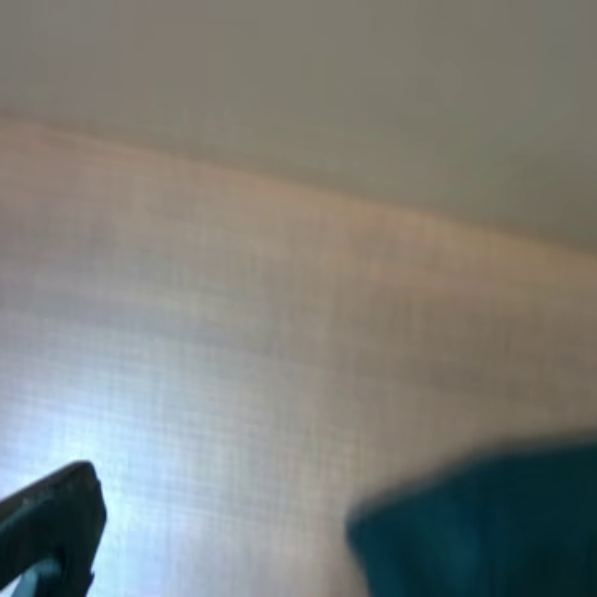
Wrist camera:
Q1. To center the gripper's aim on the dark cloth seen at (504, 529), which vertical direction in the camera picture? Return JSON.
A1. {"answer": "down"}

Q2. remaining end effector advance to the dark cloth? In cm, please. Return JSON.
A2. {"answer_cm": 9.8}

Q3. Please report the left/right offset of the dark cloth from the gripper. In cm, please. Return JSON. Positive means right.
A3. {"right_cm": 6.1}

